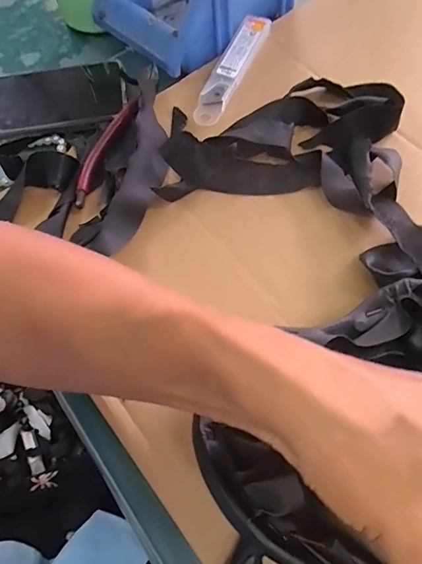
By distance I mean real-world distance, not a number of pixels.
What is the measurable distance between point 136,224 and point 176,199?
1.45 inches

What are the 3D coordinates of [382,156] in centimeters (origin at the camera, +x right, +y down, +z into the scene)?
(12.6, -9.2, 31.4)

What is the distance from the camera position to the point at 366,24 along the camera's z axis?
0.413 meters

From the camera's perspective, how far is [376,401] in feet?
0.468

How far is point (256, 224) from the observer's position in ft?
1.022

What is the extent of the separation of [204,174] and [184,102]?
0.092 meters

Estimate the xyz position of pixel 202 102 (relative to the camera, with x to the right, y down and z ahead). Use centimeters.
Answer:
(-0.8, -15.1, 36.2)

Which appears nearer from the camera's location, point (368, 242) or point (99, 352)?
point (99, 352)

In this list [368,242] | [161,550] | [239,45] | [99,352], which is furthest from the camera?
[239,45]

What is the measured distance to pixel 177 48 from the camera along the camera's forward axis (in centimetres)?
36.4

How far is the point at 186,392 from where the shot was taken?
16.8cm

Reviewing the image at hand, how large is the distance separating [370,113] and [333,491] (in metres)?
0.272

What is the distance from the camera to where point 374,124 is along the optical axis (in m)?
0.320

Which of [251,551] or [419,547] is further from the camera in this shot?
[251,551]

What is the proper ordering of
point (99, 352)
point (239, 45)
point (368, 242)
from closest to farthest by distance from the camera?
point (99, 352) < point (368, 242) < point (239, 45)

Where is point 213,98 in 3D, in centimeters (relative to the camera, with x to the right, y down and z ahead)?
(0.2, -15.5, 36.2)

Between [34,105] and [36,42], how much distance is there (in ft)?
0.424

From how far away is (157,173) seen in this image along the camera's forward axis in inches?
12.89

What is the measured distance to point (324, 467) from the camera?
143 millimetres

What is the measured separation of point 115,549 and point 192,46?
1.404 feet

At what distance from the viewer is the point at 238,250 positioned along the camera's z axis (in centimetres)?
30.8

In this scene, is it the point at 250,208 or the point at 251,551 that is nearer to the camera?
the point at 251,551

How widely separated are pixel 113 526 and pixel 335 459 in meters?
0.296
